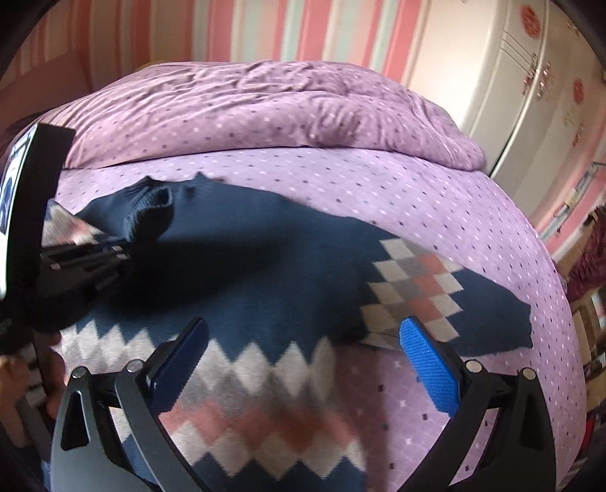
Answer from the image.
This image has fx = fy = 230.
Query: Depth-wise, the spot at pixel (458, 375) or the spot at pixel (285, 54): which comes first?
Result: the spot at pixel (458, 375)
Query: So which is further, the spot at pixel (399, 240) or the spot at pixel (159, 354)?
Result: the spot at pixel (399, 240)
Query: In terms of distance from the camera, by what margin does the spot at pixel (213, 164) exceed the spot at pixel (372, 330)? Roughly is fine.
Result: 20 cm
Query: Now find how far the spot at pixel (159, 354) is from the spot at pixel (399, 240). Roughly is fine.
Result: 35 cm
